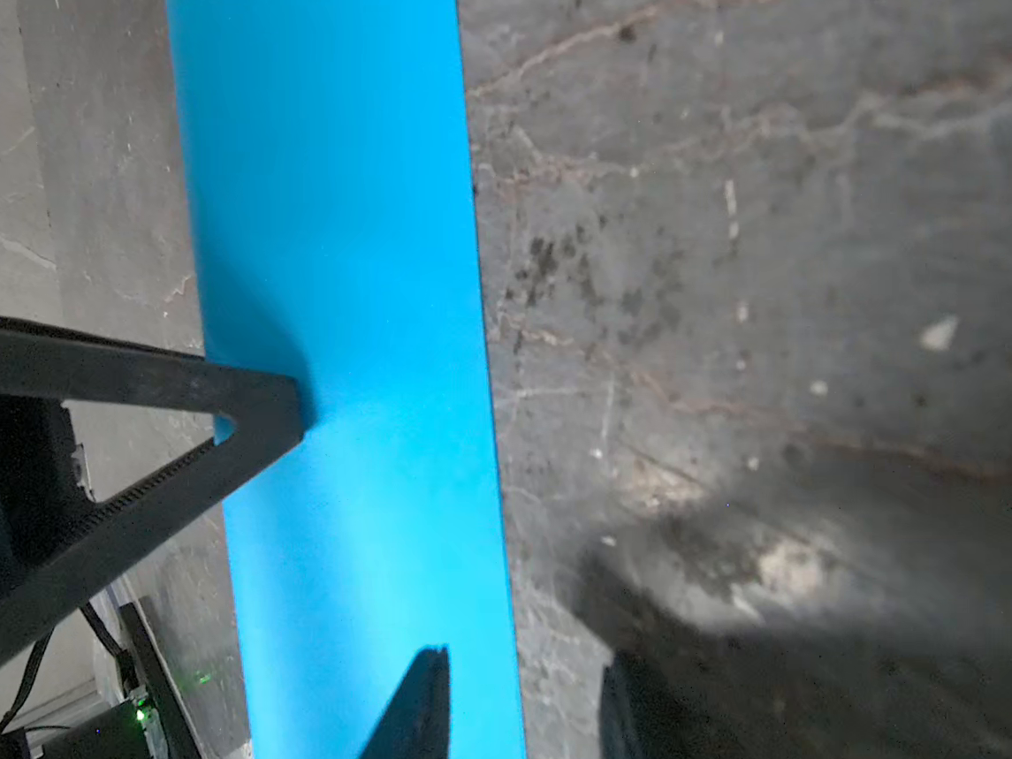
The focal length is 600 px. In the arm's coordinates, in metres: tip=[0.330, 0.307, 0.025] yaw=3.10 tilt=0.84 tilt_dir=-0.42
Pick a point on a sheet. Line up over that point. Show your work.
Sheet: at (337, 173)
Going straight down, the gripper lands at: (573, 638)
Error right in the picture ~ -0.061 m
Error up in the picture ~ 0.076 m
Picture right, in the arm's axes = (cos(yaw), sin(yaw)) = (cos(3.10), sin(3.10)) = (-0.999, 0.042)
Picture up, in the arm's axes = (-sin(yaw), cos(yaw)) = (-0.042, -0.999)
Move = error right * picture right + error up * picture up = -0.061 * (-0.999, 0.042) + 0.076 * (-0.042, -0.999) = (0.058, -0.078) m
Goal = tip + move = (0.330, 0.307) + (0.058, -0.078) = (0.388, 0.229) m
Distance to move = sqrt(0.058**2 + (-0.078)**2) = 0.097 m
Already lined up (within 0.02 m)? 0.097 >= 0.02, so no
